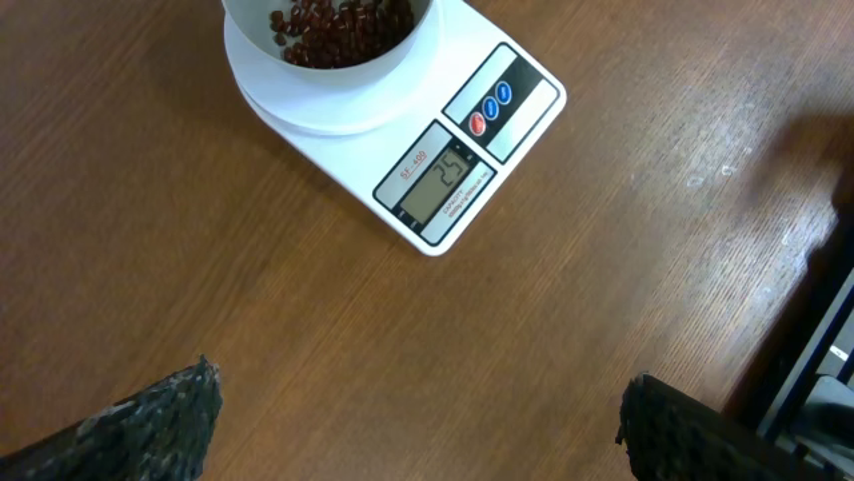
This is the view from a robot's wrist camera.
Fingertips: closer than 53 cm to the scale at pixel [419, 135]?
yes

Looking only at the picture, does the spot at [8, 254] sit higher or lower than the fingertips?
higher

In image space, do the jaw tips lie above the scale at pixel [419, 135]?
no

